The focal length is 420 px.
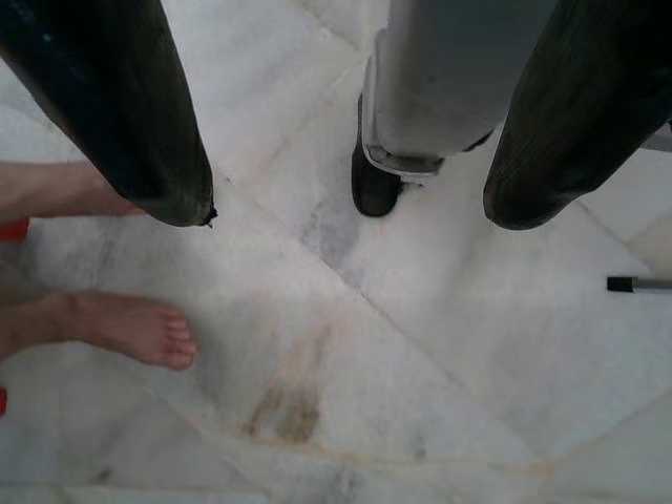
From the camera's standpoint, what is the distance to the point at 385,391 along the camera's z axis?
631mm

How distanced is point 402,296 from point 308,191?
0.697 ft

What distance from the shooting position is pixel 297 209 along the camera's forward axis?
2.082 ft

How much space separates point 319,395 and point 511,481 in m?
0.317

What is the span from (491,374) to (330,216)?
13.39 inches

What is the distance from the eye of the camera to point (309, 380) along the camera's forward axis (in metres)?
0.631

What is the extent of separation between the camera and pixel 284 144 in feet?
2.100

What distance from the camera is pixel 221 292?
24.94 inches

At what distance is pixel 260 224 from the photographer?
2.084 feet

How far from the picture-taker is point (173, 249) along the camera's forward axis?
0.634 metres

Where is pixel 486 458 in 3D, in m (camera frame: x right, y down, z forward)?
(0.223, 0.301, 0.630)

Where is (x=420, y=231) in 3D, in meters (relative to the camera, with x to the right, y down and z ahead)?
(0.123, -0.041, 0.635)

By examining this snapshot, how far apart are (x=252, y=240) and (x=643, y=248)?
0.590 metres

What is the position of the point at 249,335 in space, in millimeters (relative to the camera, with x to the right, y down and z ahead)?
(-134, 116, 632)

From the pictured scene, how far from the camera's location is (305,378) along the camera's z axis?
0.631 m

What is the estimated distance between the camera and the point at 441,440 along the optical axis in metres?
0.630

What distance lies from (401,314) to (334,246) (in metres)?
0.144

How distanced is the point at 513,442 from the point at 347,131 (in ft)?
1.745
